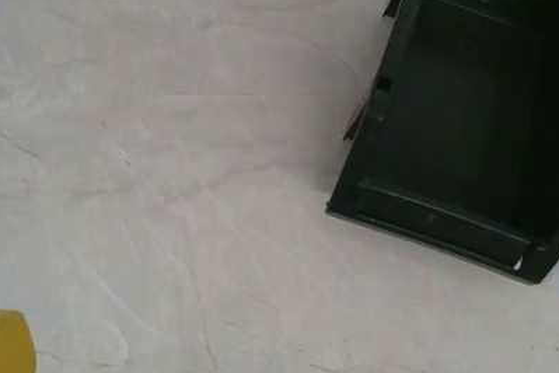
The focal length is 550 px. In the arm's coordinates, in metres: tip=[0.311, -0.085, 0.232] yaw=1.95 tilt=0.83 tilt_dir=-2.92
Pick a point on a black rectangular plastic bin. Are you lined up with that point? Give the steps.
Black rectangular plastic bin: at (482, 129)
Going straight down, the gripper lands at: (239, 338)
Gap right in the image ~ 0.148 m
Gap up in the image ~ 0.120 m
Image right, in the arm's axes = (cos(yaw), sin(yaw)) = (cos(1.95), sin(1.95)) = (-0.370, 0.929)
Image up, in the arm's axes = (-sin(yaw), cos(yaw)) = (-0.929, -0.370)
Move = gap right * image right + gap up * image up = 0.148 * (-0.370, 0.929) + 0.120 * (-0.929, -0.370) = (-0.166, 0.093) m
New position = tip + move = (0.311, -0.085) + (-0.166, 0.093) = (0.145, 0.008) m
Length of the move = sqrt((-0.166)**2 + 0.093**2) = 0.190 m
Lined up (within 0.02 m)? 0.190 >= 0.02, so no
